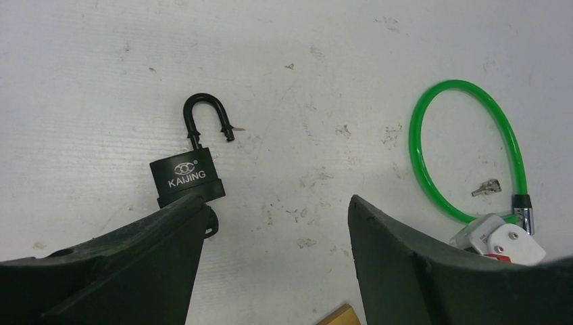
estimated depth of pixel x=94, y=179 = 25.2 centimetres
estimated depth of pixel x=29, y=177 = 23.7 centimetres
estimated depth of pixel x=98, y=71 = 25.8 centimetres
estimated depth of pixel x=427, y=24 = 39.6 centimetres
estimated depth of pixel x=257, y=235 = 29.9 centimetres
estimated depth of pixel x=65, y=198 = 24.4 centimetres
